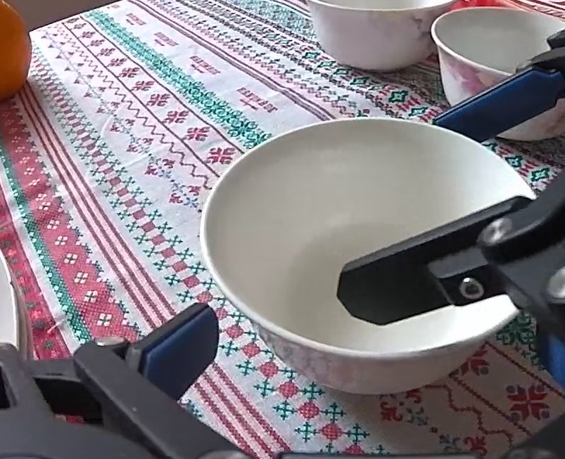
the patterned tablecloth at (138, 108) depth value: 33.4 cm
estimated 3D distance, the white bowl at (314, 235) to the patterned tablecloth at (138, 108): 19.6 cm
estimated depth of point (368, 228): 19.5 cm
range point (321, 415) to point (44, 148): 24.0 cm
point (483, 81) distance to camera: 24.4 cm
